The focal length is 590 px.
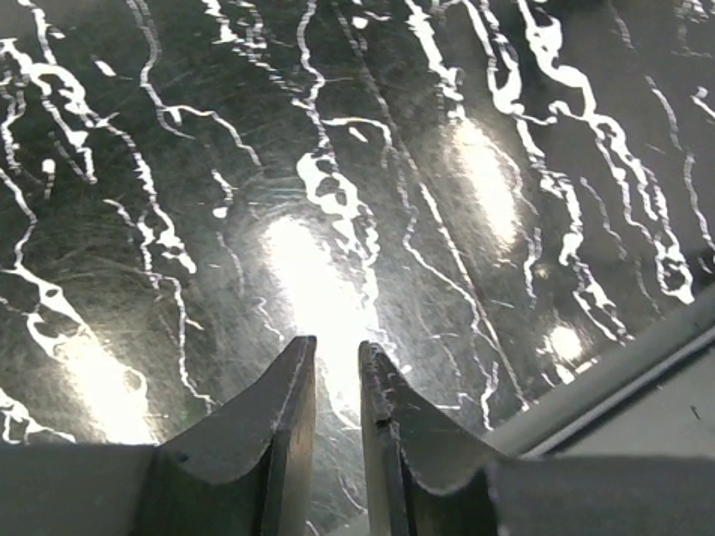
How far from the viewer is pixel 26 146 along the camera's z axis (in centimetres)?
29.6

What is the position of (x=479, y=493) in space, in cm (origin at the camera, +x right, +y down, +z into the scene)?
(0.7, 1.4, 3.6)

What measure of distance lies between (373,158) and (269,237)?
0.251 ft

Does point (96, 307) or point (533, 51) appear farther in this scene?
point (533, 51)

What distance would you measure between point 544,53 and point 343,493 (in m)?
0.298

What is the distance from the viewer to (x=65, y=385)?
303 mm

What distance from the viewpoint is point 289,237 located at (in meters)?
0.332

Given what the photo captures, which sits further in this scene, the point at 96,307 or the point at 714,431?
the point at 714,431

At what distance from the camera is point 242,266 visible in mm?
326

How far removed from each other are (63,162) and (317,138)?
13.6 centimetres

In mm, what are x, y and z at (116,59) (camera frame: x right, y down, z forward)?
(-127, -110, 307)

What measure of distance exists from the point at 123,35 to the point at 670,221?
359 mm

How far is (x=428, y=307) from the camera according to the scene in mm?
355

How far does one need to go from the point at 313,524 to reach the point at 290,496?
286 millimetres

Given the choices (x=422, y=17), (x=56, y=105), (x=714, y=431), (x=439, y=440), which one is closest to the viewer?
(x=439, y=440)

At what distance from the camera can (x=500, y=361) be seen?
0.368 metres

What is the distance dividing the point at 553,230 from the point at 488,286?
5.7 cm

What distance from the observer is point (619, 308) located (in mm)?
390

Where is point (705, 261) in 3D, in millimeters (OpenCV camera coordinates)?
(240, -4, 406)

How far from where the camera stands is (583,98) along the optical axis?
0.378 m

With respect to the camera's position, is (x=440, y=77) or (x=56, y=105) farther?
(x=440, y=77)

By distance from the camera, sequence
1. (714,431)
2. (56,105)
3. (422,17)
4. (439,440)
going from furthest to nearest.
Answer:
(714,431) > (422,17) > (56,105) > (439,440)

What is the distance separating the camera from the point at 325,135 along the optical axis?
0.336 meters
